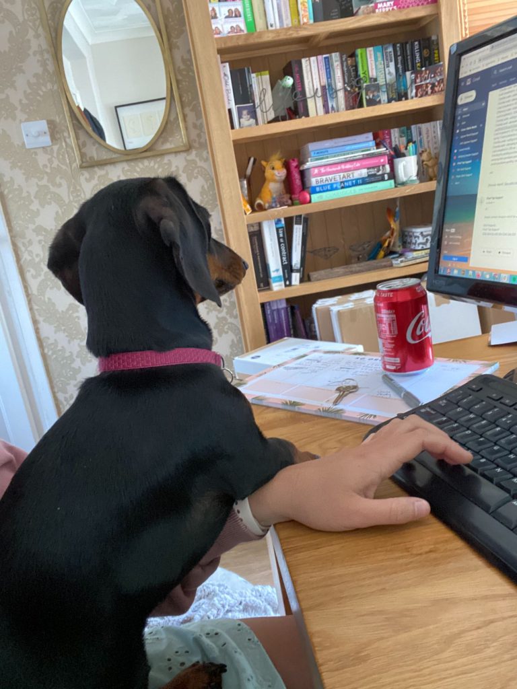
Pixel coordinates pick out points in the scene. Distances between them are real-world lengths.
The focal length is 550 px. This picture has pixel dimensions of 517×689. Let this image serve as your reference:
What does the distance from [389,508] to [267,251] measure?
1603 millimetres

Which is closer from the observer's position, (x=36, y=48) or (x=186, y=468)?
(x=186, y=468)

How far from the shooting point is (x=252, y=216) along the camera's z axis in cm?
189

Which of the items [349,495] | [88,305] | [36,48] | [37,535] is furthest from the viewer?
[36,48]

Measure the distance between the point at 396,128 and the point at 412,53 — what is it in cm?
25

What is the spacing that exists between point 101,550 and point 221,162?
4.89 feet

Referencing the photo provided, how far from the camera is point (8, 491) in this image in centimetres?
63

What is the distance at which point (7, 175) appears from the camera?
7.11 ft

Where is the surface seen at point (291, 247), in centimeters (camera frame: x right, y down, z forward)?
(12, -36, 203)

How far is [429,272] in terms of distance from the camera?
851mm

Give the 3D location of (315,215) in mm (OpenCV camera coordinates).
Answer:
(230, -520, 2203)

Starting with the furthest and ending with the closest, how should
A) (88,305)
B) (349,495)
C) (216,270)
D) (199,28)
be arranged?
(199,28)
(216,270)
(88,305)
(349,495)

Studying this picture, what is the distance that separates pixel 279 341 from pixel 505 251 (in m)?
0.81

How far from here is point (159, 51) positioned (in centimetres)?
210

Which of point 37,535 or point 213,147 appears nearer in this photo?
point 37,535

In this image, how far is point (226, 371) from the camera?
1021mm

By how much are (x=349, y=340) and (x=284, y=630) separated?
3.38 feet

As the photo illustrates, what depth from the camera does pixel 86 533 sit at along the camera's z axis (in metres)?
0.57

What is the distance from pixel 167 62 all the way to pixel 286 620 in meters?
2.01

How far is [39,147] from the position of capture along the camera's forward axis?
7.03ft

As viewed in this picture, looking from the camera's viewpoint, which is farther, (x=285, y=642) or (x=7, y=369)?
(x=7, y=369)

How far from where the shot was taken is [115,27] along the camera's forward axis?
2.07 meters

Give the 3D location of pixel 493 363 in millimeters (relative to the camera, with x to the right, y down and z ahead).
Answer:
(335, 27, 778)
